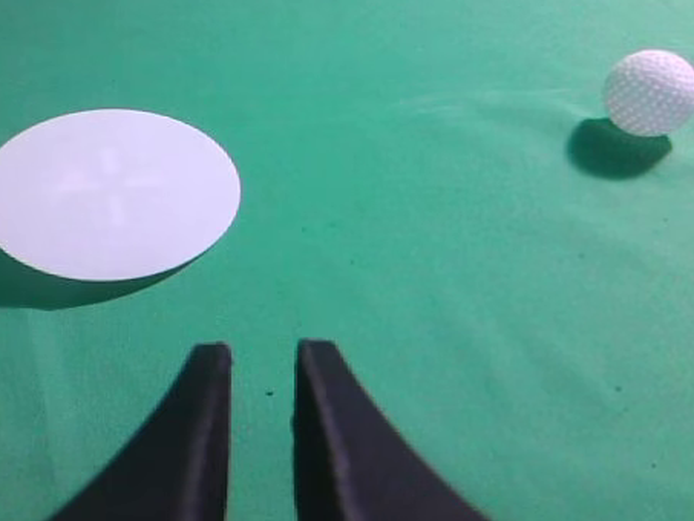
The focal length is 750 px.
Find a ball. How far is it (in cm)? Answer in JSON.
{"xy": [653, 94], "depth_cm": 32.2}
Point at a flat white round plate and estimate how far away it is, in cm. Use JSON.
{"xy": [108, 195], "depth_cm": 31.7}
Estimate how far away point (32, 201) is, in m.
0.312
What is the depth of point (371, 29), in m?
0.421
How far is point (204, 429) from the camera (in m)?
0.089
